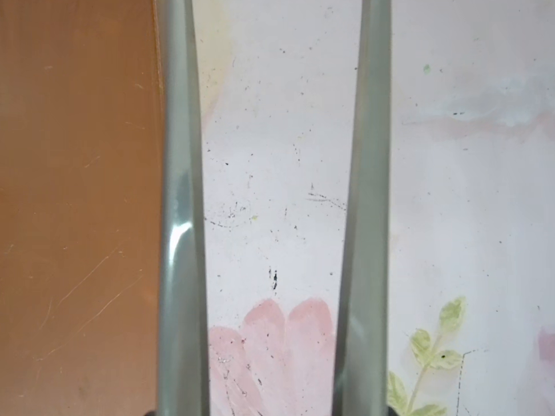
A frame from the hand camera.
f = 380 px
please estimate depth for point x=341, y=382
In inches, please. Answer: 2.9 inches.
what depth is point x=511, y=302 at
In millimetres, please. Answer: 290 millimetres.
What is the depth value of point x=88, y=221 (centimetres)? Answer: 26.2 centimetres.
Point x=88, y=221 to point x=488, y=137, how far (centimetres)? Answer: 29.6 centimetres.
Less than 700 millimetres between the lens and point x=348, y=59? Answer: Yes.
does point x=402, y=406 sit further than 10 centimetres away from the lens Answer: Yes.
